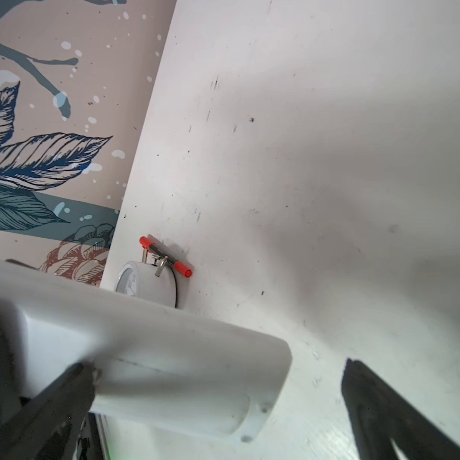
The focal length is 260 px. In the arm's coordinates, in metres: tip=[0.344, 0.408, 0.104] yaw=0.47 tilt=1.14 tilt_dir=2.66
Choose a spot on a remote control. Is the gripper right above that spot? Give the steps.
Remote control: at (190, 370)
Going straight down, the gripper lands at: (215, 373)
Error right in the image ~ 0.000 m
Error up in the image ~ 0.002 m
Image right, in the arm's axes = (cos(yaw), sin(yaw)) = (cos(0.47), sin(0.47)) = (0.892, 0.453)
Image up, in the arm's axes = (-sin(yaw), cos(yaw)) = (-0.453, 0.892)
Move = error right * image right + error up * image up = 0.000 * (0.892, 0.453) + 0.002 * (-0.453, 0.892) = (-0.001, 0.002) m
Goal = tip + move = (0.344, 0.408) + (-0.001, 0.002) = (0.343, 0.410) m
Distance to move = sqrt((-0.001)**2 + 0.002**2) = 0.002 m
Lined up (within 0.02 m)? 0.002 < 0.02, so yes
